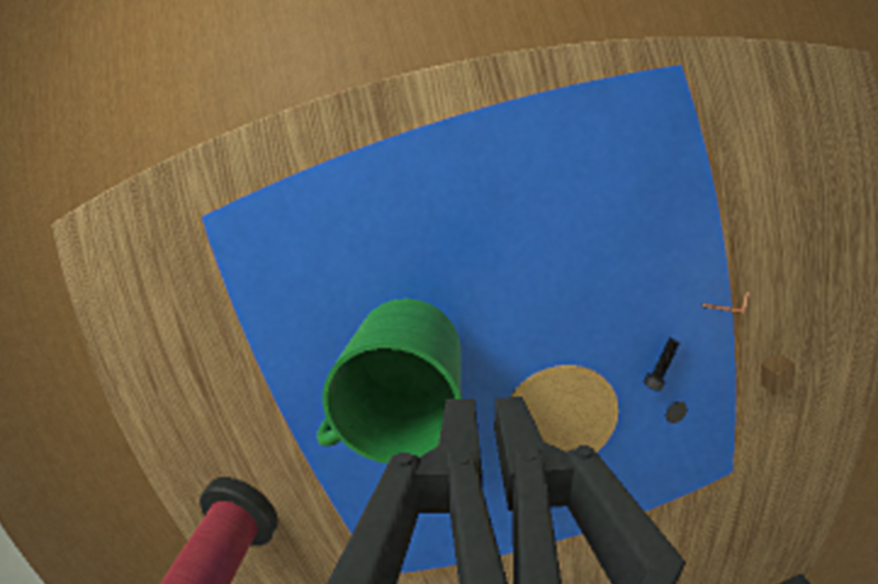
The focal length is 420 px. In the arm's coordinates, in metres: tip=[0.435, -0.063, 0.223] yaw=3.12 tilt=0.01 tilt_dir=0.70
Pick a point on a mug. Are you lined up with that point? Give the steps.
Mug: at (392, 383)
Going straight down, the gripper lands at: (469, 290)
Offset right in the picture ≈ -0.062 m
Offset up in the picture ≈ -0.075 m
Picture right, in the arm's axes = (cos(yaw), sin(yaw)) = (cos(3.12), sin(3.12)) = (-1.000, 0.022)
Picture up, in the arm's axes = (-sin(yaw), cos(yaw)) = (-0.022, -1.000)
Move = offset right × picture right + offset up × picture up = -0.062 × (-1.000, 0.022) + (-0.075) × (-0.022, -1.000) = (0.064, 0.074) m
Target = tip + move = (0.435, -0.063) + (0.064, 0.074) = (0.499, 0.011) m
Distance to move = √(0.064² + 0.074²) = 0.098 m
Lined up (within 0.02 m)? 0.098 ≥ 0.02, so no
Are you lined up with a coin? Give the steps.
Coin: at (677, 412)
Going straight down, the gripper lands at: (469, 290)
Offset right in the picture ≈ 0.195 m
Offset up in the picture ≈ -0.119 m
Picture right, in the arm's axes = (cos(yaw), sin(yaw)) = (cos(3.12), sin(3.12)) = (-1.000, 0.022)
Picture up, in the arm's axes = (-sin(yaw), cos(yaw)) = (-0.022, -1.000)
Move = offset right × picture right + offset up × picture up = 0.195 × (-1.000, 0.022) + (-0.119) × (-0.022, -1.000) = (-0.192, 0.123) m
Target = tip + move = (0.435, -0.063) + (-0.192, 0.123) = (0.243, 0.060) m
Distance to move = √((-0.192)² + 0.123²) = 0.228 m
Lined up (within 0.02 m)? 0.228 ≥ 0.02, so no
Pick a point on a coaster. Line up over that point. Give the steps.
Coaster: at (570, 407)
Going straight down, the gripper lands at: (469, 290)
Offset right in the picture ≈ 0.085 m
Offset up in the picture ≈ -0.102 m
Picture right, in the arm's axes = (cos(yaw), sin(yaw)) = (cos(3.12), sin(3.12)) = (-1.000, 0.022)
Picture up, in the arm's axes = (-sin(yaw), cos(yaw)) = (-0.022, -1.000)
Move = offset right × picture right + offset up × picture up = 0.085 × (-1.000, 0.022) + (-0.102) × (-0.022, -1.000) = (-0.083, 0.104) m
Target = tip + move = (0.435, -0.063) + (-0.083, 0.104) = (0.352, 0.041) m
Distance to move = √((-0.083)² + 0.104²) = 0.133 m
Already lined up (within 0.02 m)? 0.133 ≥ 0.02, so no
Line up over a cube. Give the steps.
Cube: at (777, 373)
Going straight down, the gripper lands at: (469, 290)
Offset right in the picture ≈ 0.293 m
Offset up in the picture ≈ -0.079 m
Picture right, in the arm's axes = (cos(yaw), sin(yaw)) = (cos(3.12), sin(3.12)) = (-1.000, 0.022)
Picture up, in the arm's axes = (-sin(yaw), cos(yaw)) = (-0.022, -1.000)
Move = offset right × picture right + offset up × picture up = 0.293 × (-1.000, 0.022) + (-0.079) × (-0.022, -1.000) = (-0.291, 0.085) m
Target = tip + move = (0.435, -0.063) + (-0.291, 0.085) = (0.144, 0.022) m
Distance to move = √((-0.291)² + 0.085²) = 0.303 m
Already lined up (within 0.02 m)? 0.303 ≥ 0.02, so no
